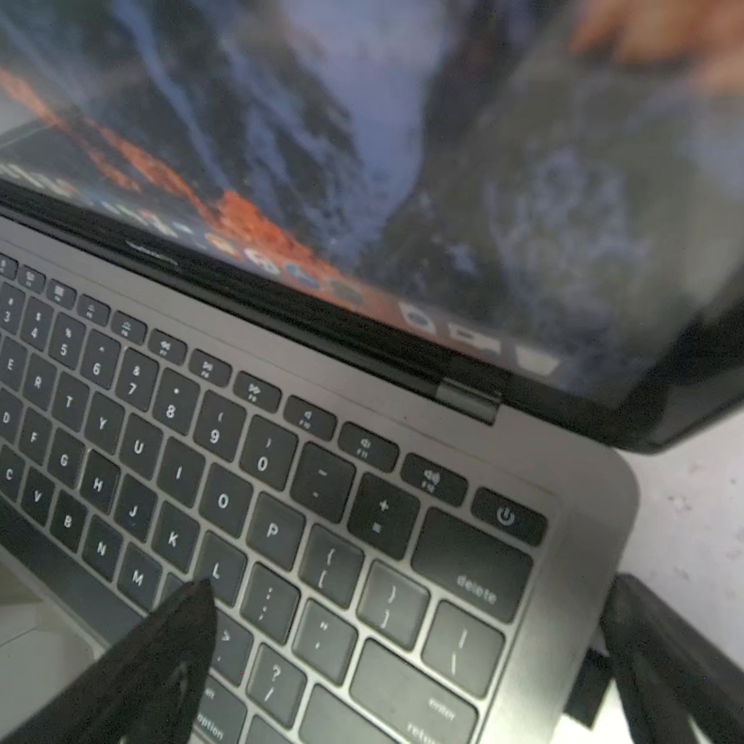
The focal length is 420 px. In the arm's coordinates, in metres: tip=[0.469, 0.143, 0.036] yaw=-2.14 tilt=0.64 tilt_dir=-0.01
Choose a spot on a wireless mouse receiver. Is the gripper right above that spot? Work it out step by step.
Wireless mouse receiver: at (583, 686)
Where the gripper would land: (421, 580)
Offset right in the picture ~ 0.038 m
Offset up in the picture ~ -0.020 m
Picture right, in the arm's axes = (cos(yaw), sin(yaw)) = (cos(-2.14), sin(-2.14)) = (-0.539, -0.842)
Picture up, in the arm's axes = (-sin(yaw), cos(yaw)) = (0.842, -0.539)
Move = offset right * picture right + offset up * picture up = 0.038 * (-0.539, -0.842) + (-0.020) * (0.842, -0.539) = (-0.037, -0.021) m
New position = tip + move = (0.469, 0.143) + (-0.037, -0.021) = (0.432, 0.122) m
Distance to move = sqrt((-0.037)**2 + (-0.021)**2) = 0.043 m
Lined up (within 0.02 m)? 0.043 >= 0.02, so no
